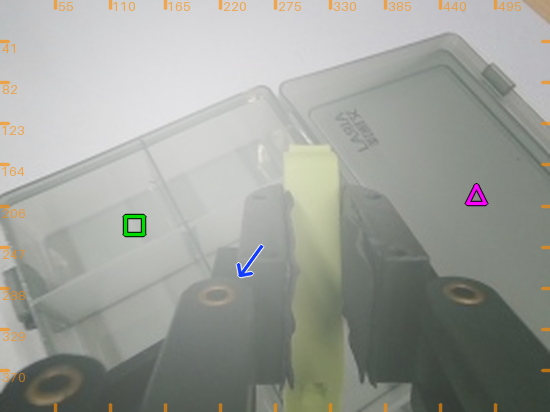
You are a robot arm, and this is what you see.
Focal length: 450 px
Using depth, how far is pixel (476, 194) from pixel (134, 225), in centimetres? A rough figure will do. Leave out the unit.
18
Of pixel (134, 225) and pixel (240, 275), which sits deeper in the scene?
pixel (134, 225)
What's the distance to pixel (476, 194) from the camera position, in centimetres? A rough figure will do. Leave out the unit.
24
